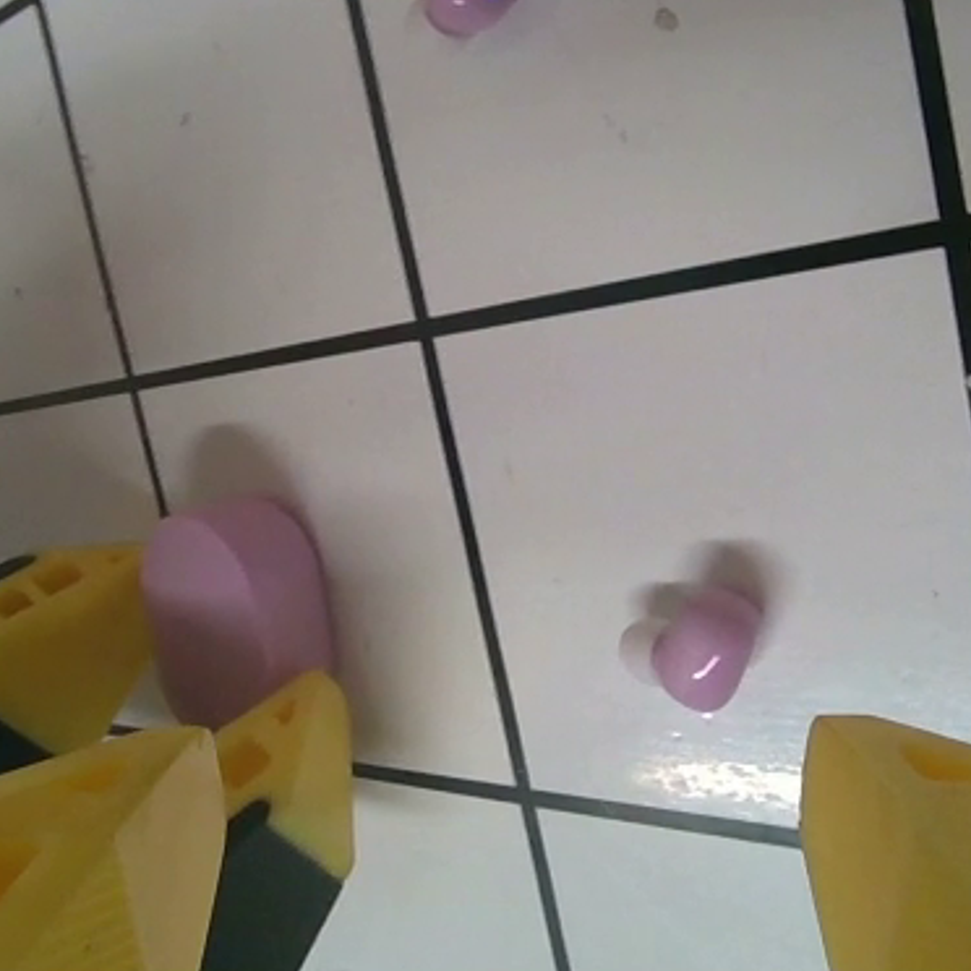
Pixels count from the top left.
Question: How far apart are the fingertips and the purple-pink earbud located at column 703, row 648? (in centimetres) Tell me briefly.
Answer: approx 8.6 centimeters

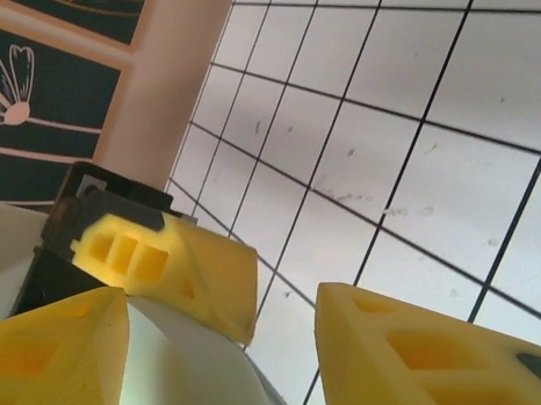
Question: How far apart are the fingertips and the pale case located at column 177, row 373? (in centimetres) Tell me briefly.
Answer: approx 1.6 centimeters

